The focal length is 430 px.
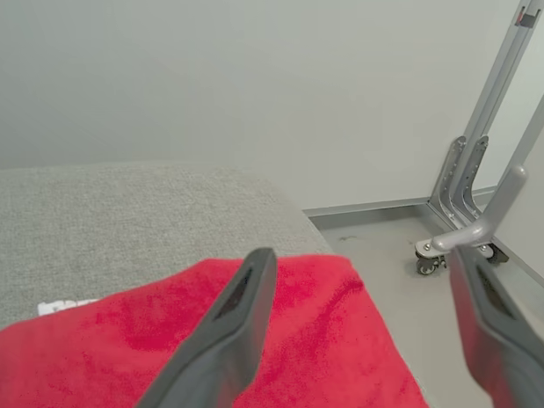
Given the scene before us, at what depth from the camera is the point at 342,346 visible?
0.672 feet

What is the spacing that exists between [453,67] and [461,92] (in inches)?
2.58

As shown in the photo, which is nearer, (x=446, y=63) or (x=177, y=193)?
(x=177, y=193)

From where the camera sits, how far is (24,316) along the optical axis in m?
0.234

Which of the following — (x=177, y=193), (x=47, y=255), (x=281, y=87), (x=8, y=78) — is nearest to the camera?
(x=47, y=255)

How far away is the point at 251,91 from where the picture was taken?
684 millimetres

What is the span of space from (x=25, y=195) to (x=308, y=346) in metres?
0.220

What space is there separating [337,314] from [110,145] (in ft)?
1.787

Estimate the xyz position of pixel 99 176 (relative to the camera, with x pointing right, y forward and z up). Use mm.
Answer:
(-124, 348, 20)

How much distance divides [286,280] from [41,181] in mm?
198

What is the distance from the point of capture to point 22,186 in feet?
1.060

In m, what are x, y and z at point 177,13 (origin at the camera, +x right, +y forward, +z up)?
(-0.117, 0.593, 0.243)

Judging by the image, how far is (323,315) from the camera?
0.214 m

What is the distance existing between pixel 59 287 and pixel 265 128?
1.692 feet

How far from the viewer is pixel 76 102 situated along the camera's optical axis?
0.627 metres

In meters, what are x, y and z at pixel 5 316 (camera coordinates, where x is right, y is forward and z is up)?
(-0.127, 0.233, -0.055)

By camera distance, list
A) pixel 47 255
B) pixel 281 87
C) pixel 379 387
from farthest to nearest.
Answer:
pixel 281 87 > pixel 47 255 > pixel 379 387

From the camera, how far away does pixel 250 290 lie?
92 mm

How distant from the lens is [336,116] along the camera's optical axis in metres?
0.749

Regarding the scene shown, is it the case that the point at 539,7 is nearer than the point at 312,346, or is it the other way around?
the point at 312,346

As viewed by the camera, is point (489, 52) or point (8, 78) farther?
point (489, 52)

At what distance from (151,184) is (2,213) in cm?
9.3

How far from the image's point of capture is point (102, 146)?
0.673 metres
